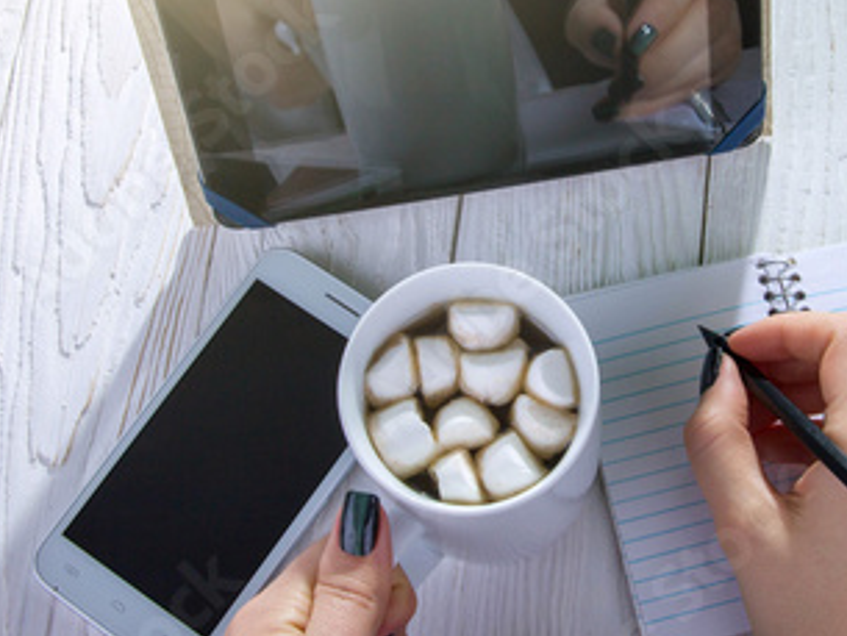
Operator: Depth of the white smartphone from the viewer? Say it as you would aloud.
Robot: forty-five centimetres
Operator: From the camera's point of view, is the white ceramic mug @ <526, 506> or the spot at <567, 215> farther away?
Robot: the spot at <567, 215>
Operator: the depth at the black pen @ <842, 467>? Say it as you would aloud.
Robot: forty centimetres
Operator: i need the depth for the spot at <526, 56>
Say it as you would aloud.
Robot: forty-five centimetres
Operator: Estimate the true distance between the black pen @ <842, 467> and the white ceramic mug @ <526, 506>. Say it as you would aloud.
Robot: ten centimetres
